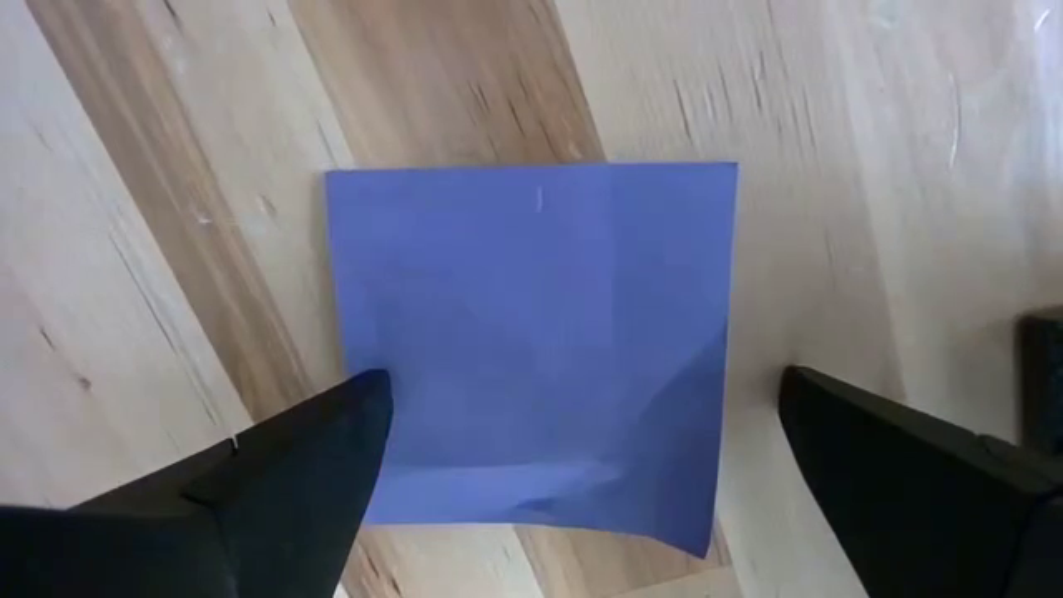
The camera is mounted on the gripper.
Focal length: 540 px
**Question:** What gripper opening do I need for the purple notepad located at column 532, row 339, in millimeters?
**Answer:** About 69 mm.

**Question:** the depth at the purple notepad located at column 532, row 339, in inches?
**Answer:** I'd say 3.8 in.

